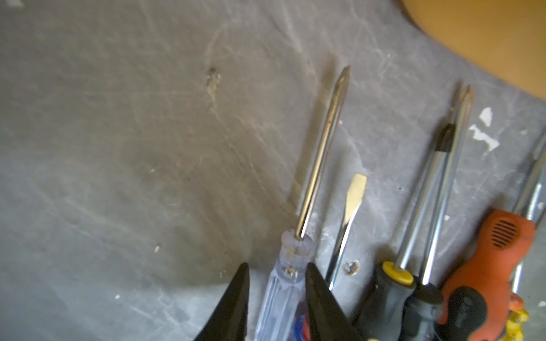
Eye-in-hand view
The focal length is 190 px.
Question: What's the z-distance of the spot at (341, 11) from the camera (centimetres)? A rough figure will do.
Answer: ~7 cm

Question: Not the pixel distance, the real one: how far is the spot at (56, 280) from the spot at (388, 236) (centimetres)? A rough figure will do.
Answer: ~16 cm

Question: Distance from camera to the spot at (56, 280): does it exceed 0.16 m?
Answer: no

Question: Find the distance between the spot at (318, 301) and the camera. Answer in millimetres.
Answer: ~69 mm

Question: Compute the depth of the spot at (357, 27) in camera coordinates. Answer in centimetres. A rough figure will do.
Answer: ~8 cm

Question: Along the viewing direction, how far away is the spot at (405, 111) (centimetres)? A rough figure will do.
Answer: ~9 cm

